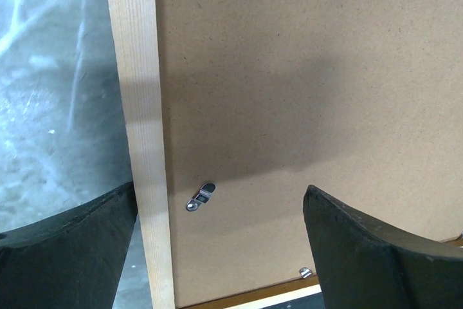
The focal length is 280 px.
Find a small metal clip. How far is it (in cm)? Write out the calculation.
Location: (202, 196)
Edge pixels: (189, 211), (213, 183)
Size in the image = √((213 − 189)² + (211 − 183)²) = 37 px
Actual size ≈ 2.2 cm
Depth = focal length × actual size / size in the image = 280 × 2.2 / 37 = 16.6 cm
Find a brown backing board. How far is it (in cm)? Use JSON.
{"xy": [338, 96], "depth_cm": 15.2}
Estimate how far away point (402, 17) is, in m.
0.138
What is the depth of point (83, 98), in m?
0.119
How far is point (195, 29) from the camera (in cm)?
11.3
